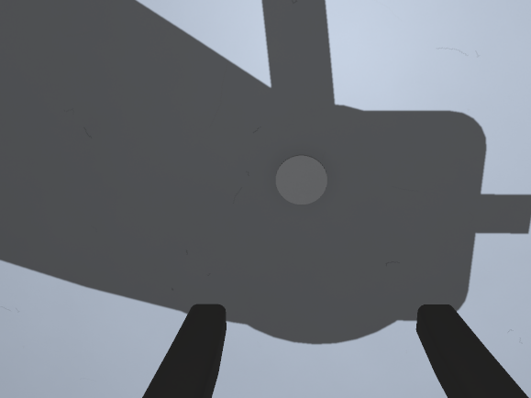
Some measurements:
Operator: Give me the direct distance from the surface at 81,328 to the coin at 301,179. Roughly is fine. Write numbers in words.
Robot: Six inches
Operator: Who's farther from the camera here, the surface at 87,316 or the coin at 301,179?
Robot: The surface at 87,316
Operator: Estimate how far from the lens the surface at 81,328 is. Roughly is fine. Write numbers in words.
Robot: Twelve inches
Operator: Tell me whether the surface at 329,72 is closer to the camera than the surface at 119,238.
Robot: Yes
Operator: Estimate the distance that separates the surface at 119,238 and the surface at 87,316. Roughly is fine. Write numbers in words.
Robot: Two inches
